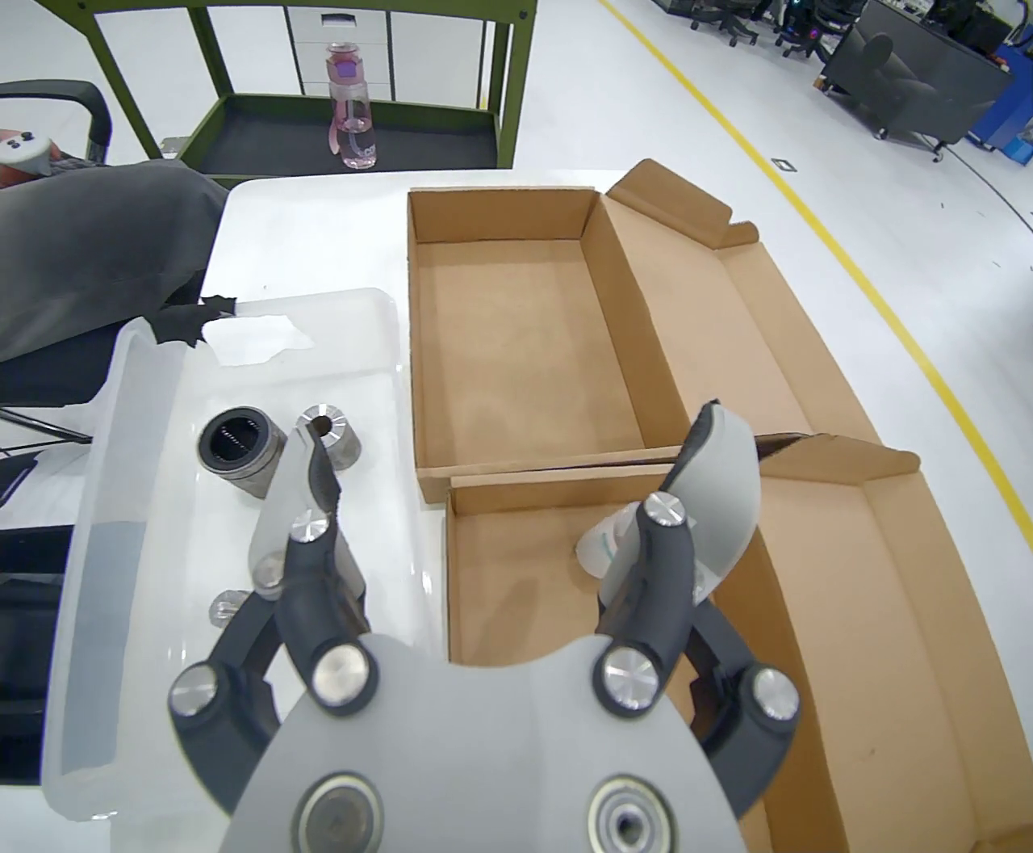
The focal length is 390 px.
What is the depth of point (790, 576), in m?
0.259
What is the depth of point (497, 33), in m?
0.794
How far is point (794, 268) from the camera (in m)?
1.482
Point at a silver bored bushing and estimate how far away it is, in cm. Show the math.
Location: (238, 434)
Opposite edges: (225, 479), (261, 412)
Span in pixels = √((261 - 225)² + (479 - 412)²) = 76 px
True span ≈ 5.1 cm
Distance from the camera = focal length × true span / span in pixels = 390 × 5.1 / 76 = 26.2 cm
